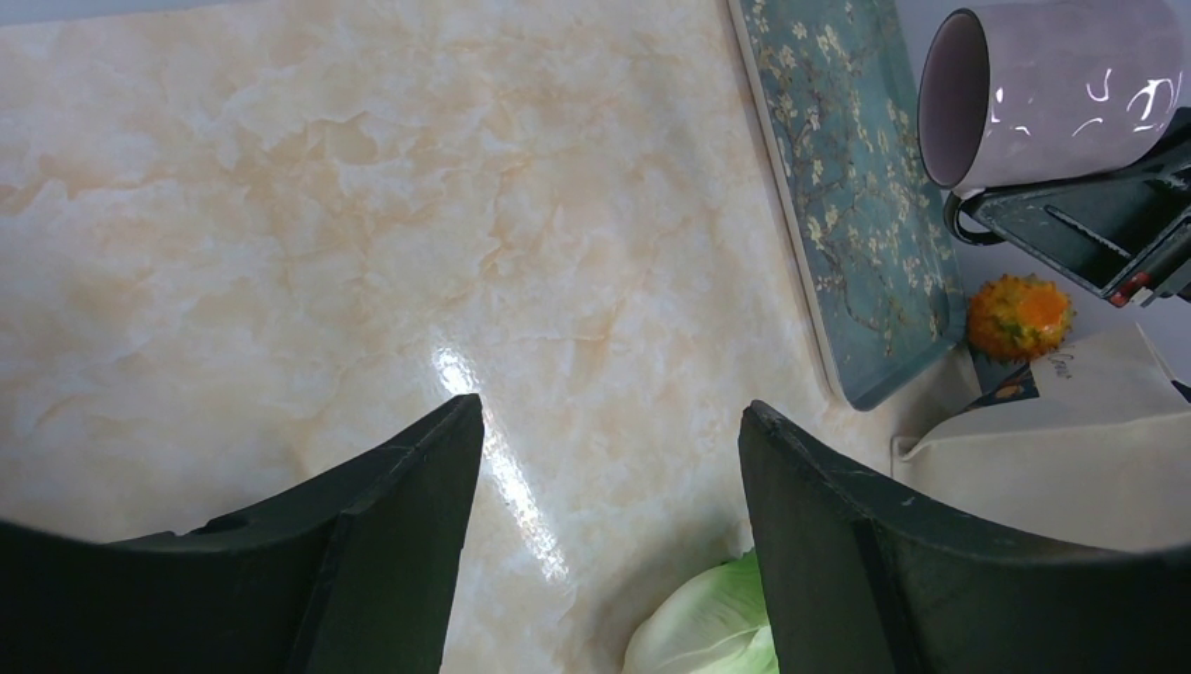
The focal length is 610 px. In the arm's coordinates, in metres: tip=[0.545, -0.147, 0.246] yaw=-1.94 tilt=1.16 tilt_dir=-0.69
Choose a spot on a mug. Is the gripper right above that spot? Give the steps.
Mug: pixel (1052, 76)
Going straight down, the gripper lands at: (367, 434)
Offset right in the image ≈ 0.224 m
Offset up in the image ≈ 0.161 m
Image right, in the arm's axes = (cos(yaw), sin(yaw)) = (cos(-1.94), sin(-1.94)) = (-0.361, -0.933)
Image up, in the arm's axes = (-sin(yaw), cos(yaw)) = (0.933, -0.361)
Move = offset right × image right + offset up × image up = 0.224 × (-0.361, -0.933) + 0.161 × (0.933, -0.361) = (0.069, -0.267) m
New position = tip + move = (0.545, -0.147) + (0.069, -0.267) = (0.614, -0.414) m
Length of the move = √(0.069² + (-0.267)²) = 0.276 m
Lined up (within 0.02 m)? 0.276 ≥ 0.02, so no
